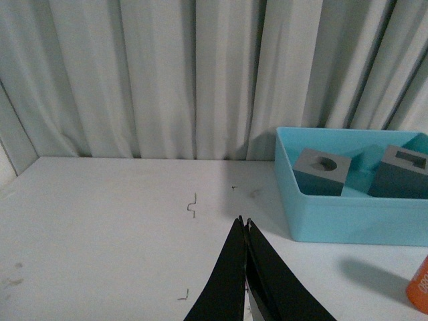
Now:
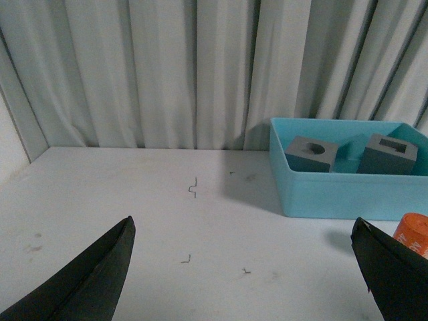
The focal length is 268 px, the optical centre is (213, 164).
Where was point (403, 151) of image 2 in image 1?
[421, 166]
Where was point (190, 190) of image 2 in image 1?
[189, 208]
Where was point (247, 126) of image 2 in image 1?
[250, 135]
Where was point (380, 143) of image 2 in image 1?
[397, 156]
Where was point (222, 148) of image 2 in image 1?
[223, 158]
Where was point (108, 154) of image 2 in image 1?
[100, 165]
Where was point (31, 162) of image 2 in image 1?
[17, 176]
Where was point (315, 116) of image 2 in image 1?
[324, 125]
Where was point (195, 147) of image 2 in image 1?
[195, 157]
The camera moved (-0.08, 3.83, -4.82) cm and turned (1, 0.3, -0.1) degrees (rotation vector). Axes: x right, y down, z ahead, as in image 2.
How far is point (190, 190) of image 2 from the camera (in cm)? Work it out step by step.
Match in image 1: (189, 208)
Lens distortion: small
With the camera's turn undone = (189, 208) rotated by (-1, -0.3, 0.1) degrees = (187, 213)
Shift in y = 213 − 190 = 23 px
Pixels from centre = 213 − 164 = 49 px
Depth = (focal length × move down − pixels from centre × move ahead) / shift = (268 × 3.83 − 49 × (-4.82)) / 23 = (1026.44 − (-236.18)) / 23 = 1262.62 / 23 = 54.9 cm
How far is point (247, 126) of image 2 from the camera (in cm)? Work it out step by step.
Match in image 1: (250, 135)
Lens distortion: small
With the camera's turn undone = (250, 135) rotated by (-1, -0.3, 0.1) degrees = (249, 140)
Shift in y = 140 − 126 = 14 px
Pixels from centre = 140 − 164 = -24 px
Depth = (focal length × move down − pixels from centre × move ahead) / shift = (268 × 3.83 − (-24) × (-4.82)) / 14 = (1026.44 − 115.68) / 14 = 910.76 / 14 = 65.1 cm
